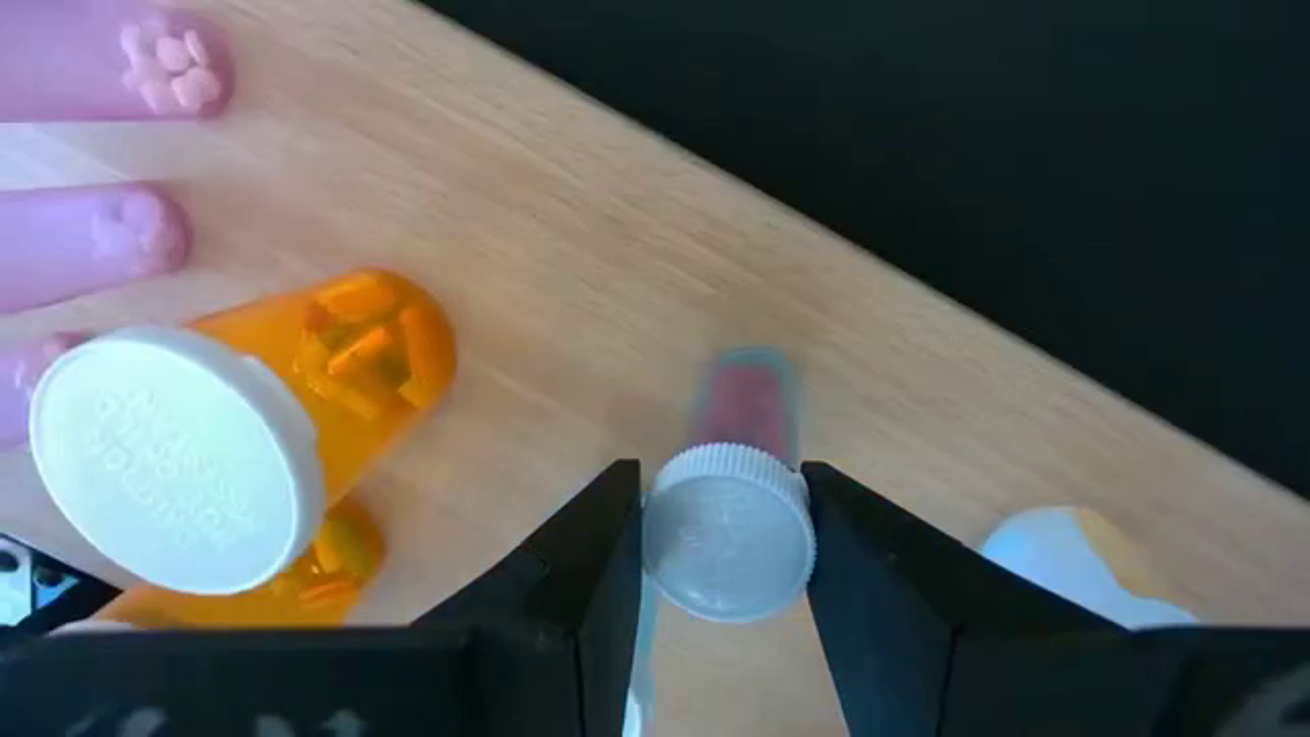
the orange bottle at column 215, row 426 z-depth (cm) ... 9.9
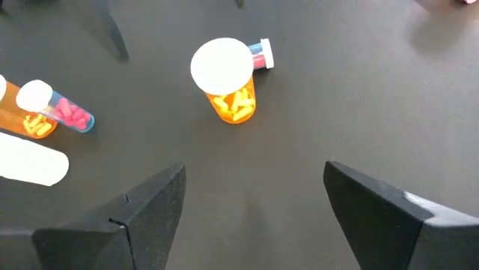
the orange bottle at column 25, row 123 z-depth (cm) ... 24.4
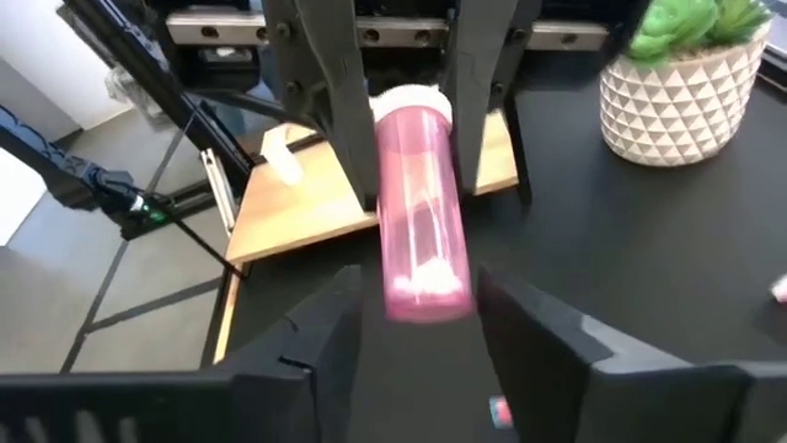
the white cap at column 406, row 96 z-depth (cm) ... 11.8
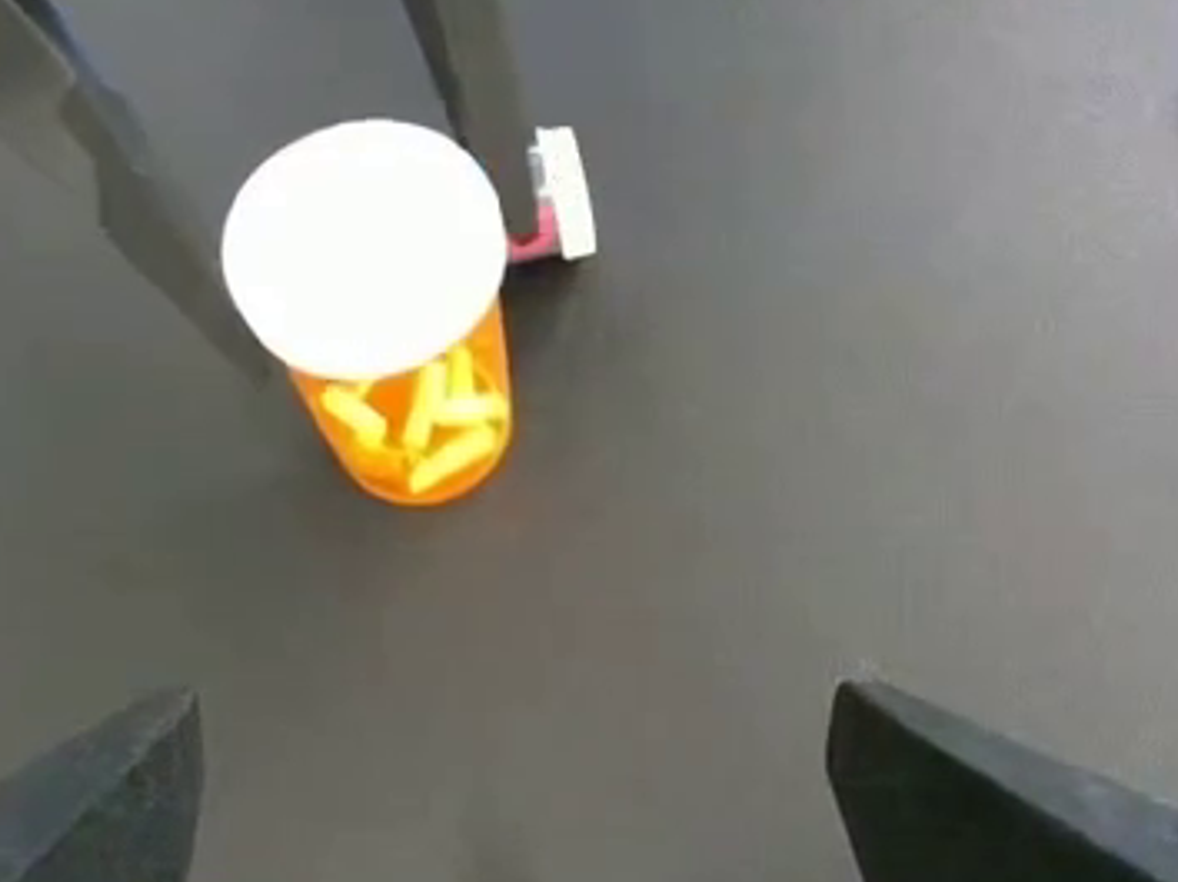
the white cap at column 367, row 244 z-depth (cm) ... 17.1
